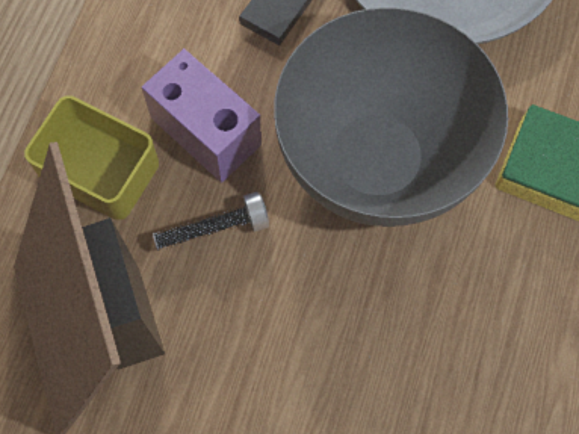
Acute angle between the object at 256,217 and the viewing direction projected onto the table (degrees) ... 69°
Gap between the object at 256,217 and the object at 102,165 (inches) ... 1.2 inches
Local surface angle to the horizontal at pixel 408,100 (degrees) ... 41°
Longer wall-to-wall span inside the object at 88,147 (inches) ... 3.3 inches
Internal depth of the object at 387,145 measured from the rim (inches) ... 3.4 inches
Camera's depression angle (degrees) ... 71°
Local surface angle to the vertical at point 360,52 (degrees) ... 28°
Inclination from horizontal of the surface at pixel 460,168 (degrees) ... 52°
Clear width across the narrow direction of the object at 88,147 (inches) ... 2.4 inches
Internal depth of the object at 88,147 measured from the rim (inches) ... 1.6 inches
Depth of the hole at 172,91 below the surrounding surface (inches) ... 0.8 inches
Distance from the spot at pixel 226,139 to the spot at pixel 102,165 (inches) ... 4.7 inches
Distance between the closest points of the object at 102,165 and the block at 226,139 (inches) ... 0.8 inches
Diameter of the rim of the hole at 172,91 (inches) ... 0.6 inches
